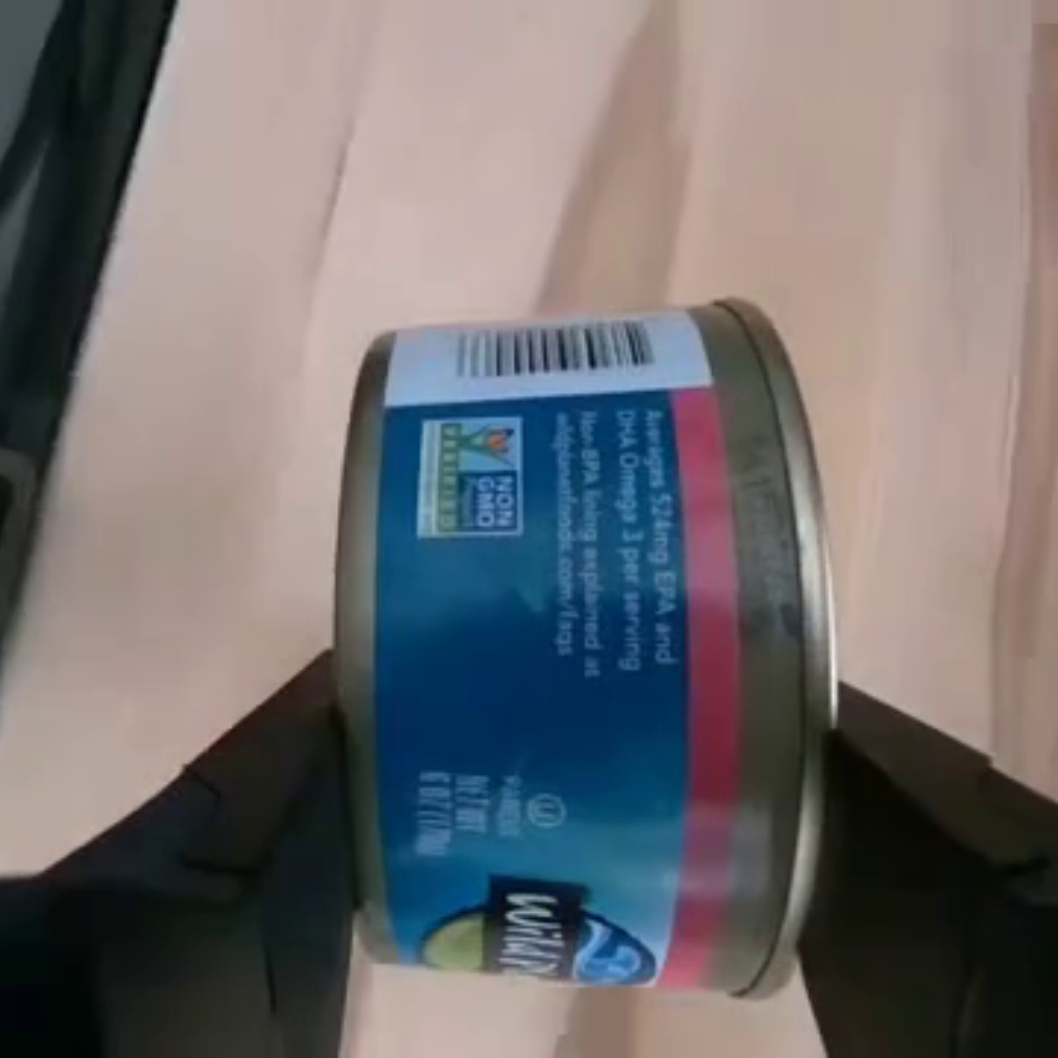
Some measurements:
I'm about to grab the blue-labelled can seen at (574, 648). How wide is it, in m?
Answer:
0.043 m
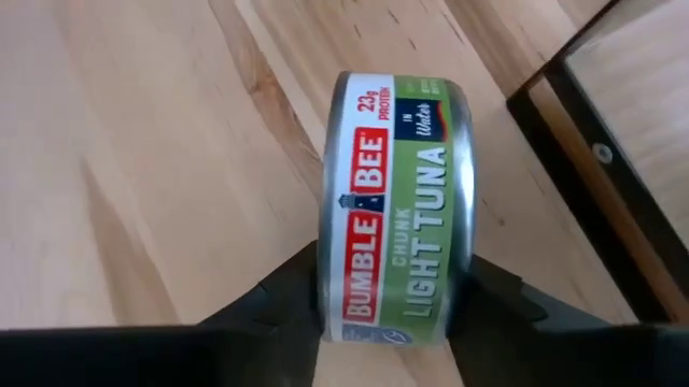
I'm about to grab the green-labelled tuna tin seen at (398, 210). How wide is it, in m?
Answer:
0.034 m
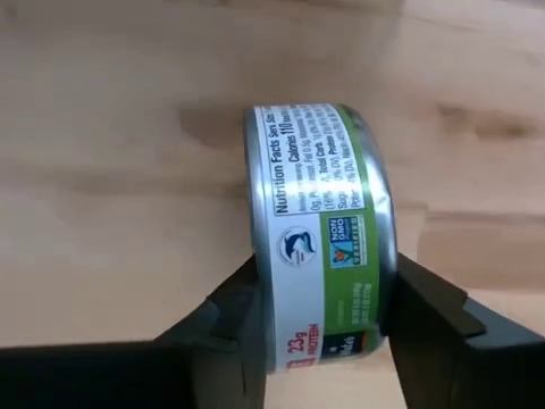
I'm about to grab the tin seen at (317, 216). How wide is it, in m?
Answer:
0.035 m
